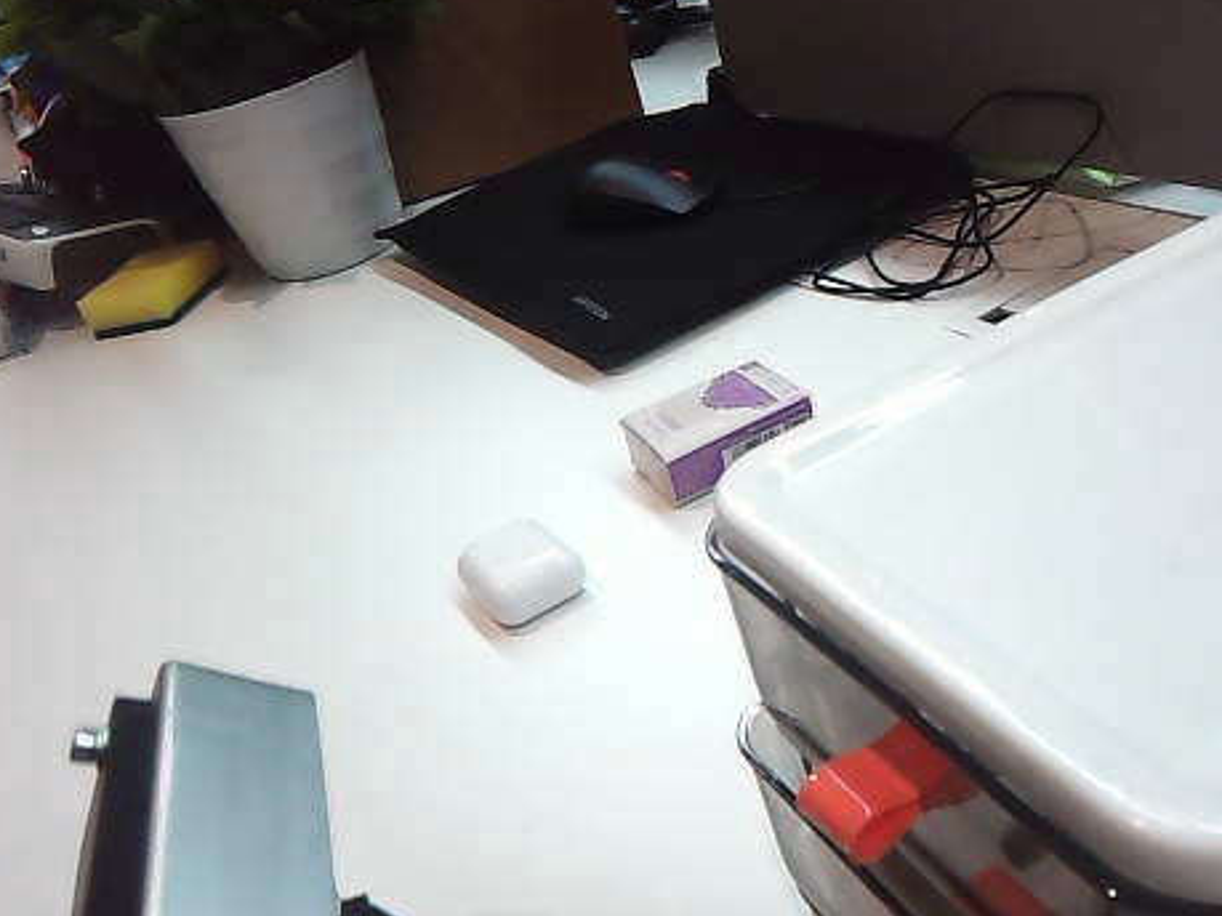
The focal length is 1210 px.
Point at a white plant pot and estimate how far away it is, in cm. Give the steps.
Location: (294, 161)
Edge pixels: (218, 204), (388, 149)
Apparent span = √((388 − 218)² + (204 − 149)²) = 179 px
True span ≈ 13.5 cm
Distance = focal length × true span / apparent span = 1210 × 13.5 / 179 = 91.3 cm
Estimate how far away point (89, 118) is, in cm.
93.5
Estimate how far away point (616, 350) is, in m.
0.671
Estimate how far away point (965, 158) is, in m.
0.761
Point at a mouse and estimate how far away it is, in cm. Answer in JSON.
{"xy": [618, 193], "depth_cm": 79.1}
